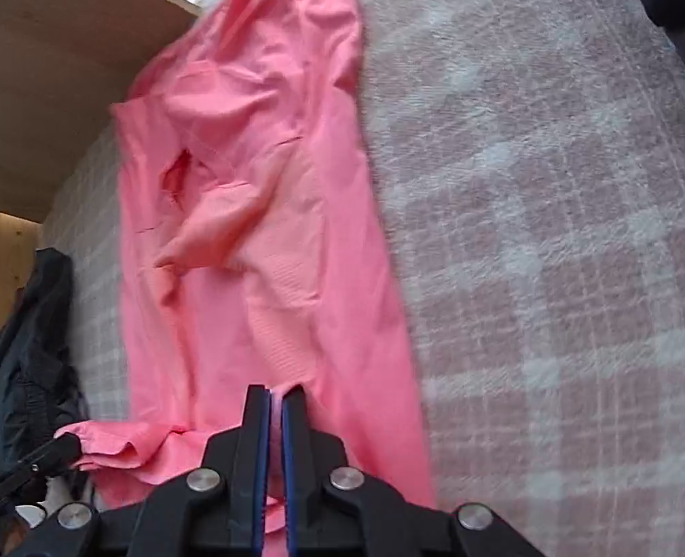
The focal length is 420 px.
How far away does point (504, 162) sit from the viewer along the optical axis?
146mm

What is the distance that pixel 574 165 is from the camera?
0.421 ft

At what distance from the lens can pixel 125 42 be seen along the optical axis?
13.65 inches

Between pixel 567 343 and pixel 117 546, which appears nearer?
pixel 117 546

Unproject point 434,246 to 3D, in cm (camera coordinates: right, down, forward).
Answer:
(3.7, -1.3, 16.2)

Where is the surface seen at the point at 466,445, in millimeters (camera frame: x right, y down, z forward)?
(47, 60, 142)

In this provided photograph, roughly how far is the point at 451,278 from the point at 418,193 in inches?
1.51

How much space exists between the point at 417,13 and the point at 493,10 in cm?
4.1

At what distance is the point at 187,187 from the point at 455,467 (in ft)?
0.848

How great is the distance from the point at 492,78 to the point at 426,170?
0.049 metres

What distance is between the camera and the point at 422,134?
0.559 ft

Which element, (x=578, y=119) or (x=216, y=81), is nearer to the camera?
(x=578, y=119)

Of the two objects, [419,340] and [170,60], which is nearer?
[419,340]

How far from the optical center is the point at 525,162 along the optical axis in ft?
0.460

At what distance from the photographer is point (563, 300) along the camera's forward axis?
12.8 centimetres

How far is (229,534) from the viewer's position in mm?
63

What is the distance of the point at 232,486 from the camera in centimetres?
7.6
